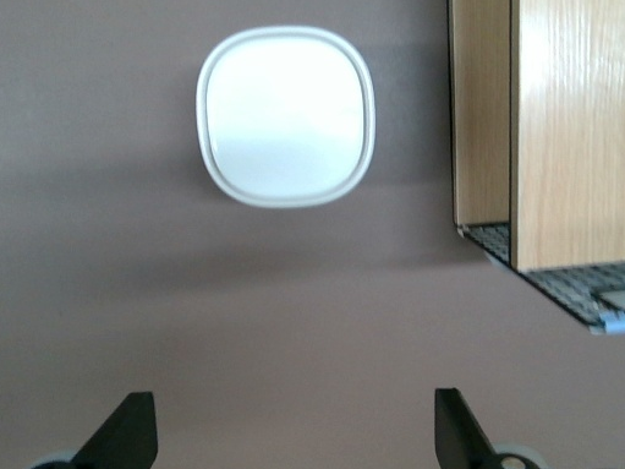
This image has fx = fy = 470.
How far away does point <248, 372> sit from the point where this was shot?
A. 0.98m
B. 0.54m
B
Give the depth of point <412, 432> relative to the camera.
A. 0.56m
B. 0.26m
A
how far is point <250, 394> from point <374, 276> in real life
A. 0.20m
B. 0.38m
A
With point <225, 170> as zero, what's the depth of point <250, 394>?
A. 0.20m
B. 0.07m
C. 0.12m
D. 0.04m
A
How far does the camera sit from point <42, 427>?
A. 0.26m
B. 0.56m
B
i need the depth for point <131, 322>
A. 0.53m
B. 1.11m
A
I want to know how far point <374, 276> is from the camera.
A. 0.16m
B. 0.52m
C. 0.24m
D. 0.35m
B
